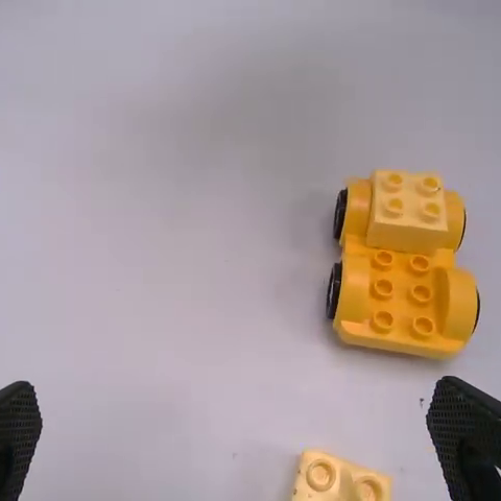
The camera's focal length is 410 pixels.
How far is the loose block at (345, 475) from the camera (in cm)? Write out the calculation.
True span ~ 3.1 cm
Endpoints: (295, 475), (386, 475)
Apparent span = 386 - 295 = 91 px
Depth = focal length * true span / apparent span = 410 * 3.1 / 91 = 14.0 cm
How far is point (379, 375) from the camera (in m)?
0.181
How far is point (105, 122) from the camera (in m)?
0.296
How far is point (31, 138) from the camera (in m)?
0.290
